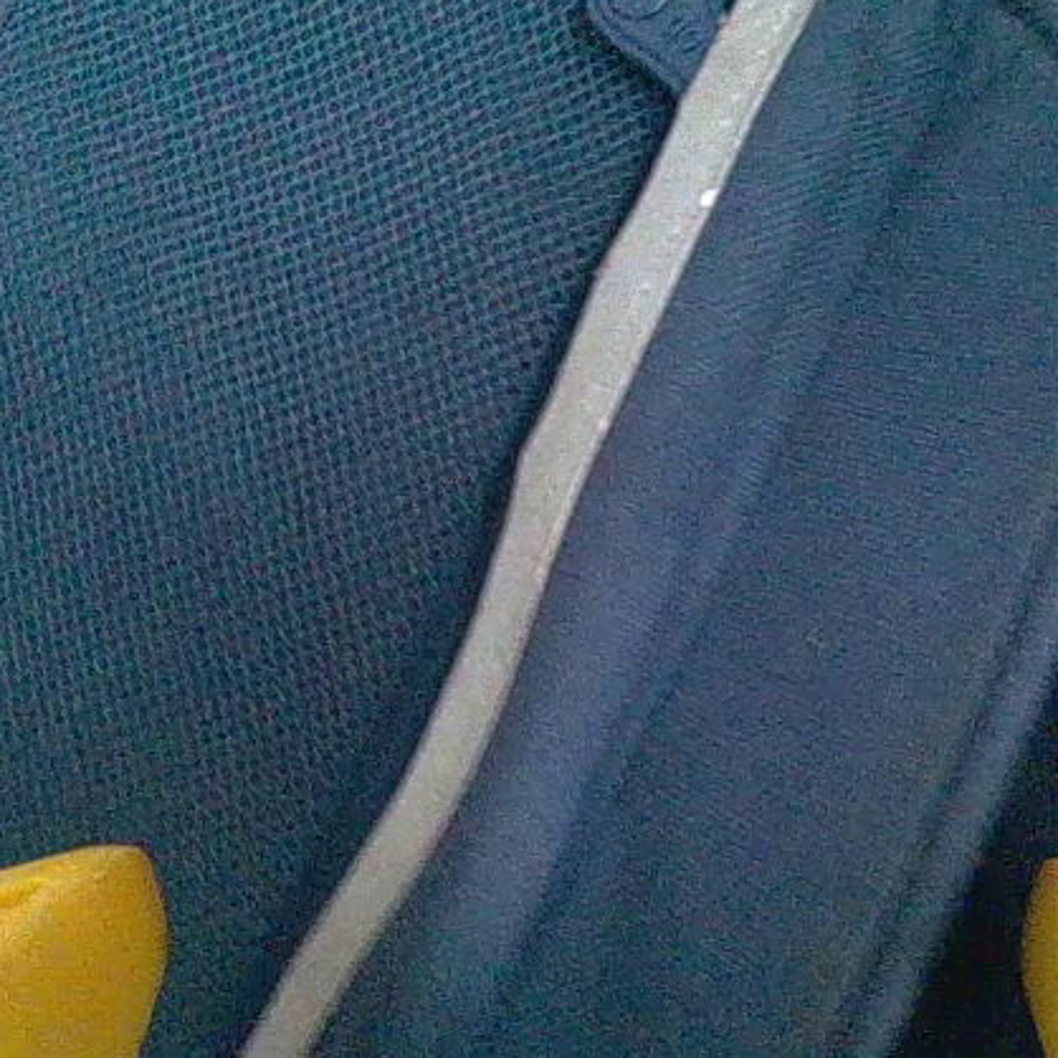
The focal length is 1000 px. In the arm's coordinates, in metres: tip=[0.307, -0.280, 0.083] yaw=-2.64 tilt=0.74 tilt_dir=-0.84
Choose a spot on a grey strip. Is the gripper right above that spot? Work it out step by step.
Grey strip: pixel (522, 588)
Spot straight below the gripper: (609, 900)
Error right in the image ≈ -0.009 m
Error up in the image ≈ 0.032 m
Image right, in the arm's axes = (cos(yaw), sin(yaw)) = (cos(-2.64), sin(-2.64)) = (-0.877, -0.481)
Image up, in the arm's axes = (-sin(yaw), cos(yaw)) = (0.481, -0.877)
Move = error right × image right + error up × image up = -0.009 × (-0.877, -0.481) + 0.032 × (0.481, -0.877) = (0.023, -0.024) m
Goal = tip + move = (0.307, -0.280) + (0.023, -0.024) = (0.330, -0.304) m
Distance to move = √(0.023² + (-0.024)²) = 0.033 m
Lined up (within 0.02 m)? 0.033 ≥ 0.02, so no
